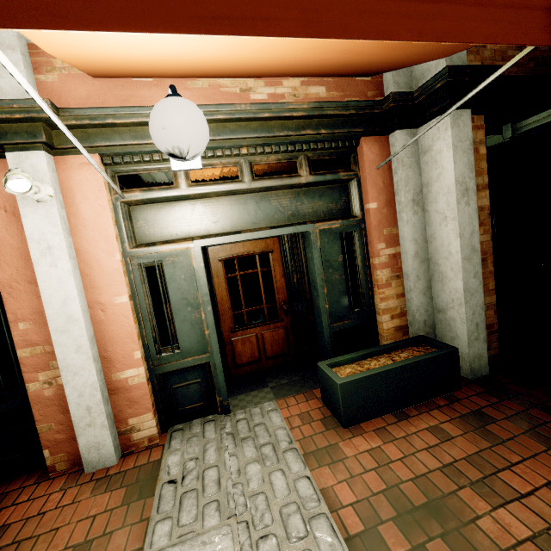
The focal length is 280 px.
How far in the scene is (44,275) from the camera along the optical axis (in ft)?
8.31

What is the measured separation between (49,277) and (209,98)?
2.38 metres

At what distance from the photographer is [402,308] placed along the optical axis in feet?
12.2

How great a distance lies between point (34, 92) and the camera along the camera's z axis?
1423mm

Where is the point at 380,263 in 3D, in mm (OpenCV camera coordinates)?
(1362, -151, 3588)

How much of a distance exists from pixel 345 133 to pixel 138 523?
428cm

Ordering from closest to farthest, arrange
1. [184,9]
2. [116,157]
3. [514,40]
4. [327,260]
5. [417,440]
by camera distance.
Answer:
1. [184,9]
2. [514,40]
3. [417,440]
4. [116,157]
5. [327,260]

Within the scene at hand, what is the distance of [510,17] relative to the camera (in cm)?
143

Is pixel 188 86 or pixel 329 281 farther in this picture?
pixel 329 281

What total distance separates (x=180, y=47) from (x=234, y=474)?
3.27m

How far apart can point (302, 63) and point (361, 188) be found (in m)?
1.67

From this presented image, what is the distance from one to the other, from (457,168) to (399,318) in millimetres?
1927

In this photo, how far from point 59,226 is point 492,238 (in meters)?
5.09

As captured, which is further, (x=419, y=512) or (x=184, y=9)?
(x=419, y=512)

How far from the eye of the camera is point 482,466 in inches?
85.3

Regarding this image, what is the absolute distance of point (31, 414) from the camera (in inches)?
113

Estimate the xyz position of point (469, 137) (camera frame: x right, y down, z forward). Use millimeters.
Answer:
(2161, -1538, 3066)

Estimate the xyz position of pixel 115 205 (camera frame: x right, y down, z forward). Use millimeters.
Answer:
(-1677, -737, 2893)

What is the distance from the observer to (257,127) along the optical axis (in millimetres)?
3021

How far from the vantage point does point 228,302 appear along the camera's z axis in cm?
439

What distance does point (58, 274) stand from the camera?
8.40ft

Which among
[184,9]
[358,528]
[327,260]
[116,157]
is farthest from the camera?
[327,260]
